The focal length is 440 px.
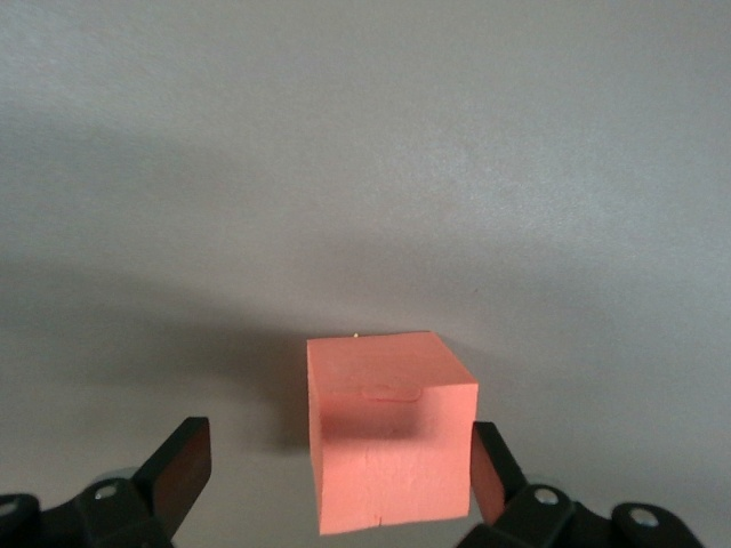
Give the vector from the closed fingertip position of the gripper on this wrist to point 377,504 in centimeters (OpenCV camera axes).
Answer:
(1.3, 2.2, 0.1)

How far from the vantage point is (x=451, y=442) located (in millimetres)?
164

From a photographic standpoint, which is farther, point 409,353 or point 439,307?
point 439,307

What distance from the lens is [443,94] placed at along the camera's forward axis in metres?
0.191

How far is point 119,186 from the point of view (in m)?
0.180

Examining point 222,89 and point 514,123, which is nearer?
point 222,89

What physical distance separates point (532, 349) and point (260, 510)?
0.160m

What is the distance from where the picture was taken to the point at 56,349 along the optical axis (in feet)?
0.624

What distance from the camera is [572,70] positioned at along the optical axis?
197 mm

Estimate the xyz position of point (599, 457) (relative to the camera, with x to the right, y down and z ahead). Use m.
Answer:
(0.129, 0.100, 0.246)

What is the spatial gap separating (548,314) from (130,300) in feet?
0.643

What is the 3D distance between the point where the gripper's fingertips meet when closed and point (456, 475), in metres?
0.045

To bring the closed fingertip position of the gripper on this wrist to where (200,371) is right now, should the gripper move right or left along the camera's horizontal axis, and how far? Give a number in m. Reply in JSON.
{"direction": "left", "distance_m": 0.067}

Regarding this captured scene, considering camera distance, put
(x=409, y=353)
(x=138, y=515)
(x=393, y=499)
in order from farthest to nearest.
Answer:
1. (x=409, y=353)
2. (x=393, y=499)
3. (x=138, y=515)

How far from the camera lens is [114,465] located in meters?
0.206

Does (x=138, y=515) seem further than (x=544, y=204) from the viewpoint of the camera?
No

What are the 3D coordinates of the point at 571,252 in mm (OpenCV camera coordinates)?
(99, -13, 216)

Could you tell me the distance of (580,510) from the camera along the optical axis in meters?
0.104

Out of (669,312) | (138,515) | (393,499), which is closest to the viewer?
(138,515)

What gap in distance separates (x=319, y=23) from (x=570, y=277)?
0.164 m

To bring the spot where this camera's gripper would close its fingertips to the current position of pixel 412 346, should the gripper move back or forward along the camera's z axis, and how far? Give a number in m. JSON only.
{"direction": "forward", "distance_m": 0.033}

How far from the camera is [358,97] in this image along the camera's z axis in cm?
18.6

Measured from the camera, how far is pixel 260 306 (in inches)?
7.85

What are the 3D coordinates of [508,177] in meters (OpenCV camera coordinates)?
(0.064, -0.047, 0.203)

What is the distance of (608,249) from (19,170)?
26.2cm

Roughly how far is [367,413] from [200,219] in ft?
0.349

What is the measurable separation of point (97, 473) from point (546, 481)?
0.230 m
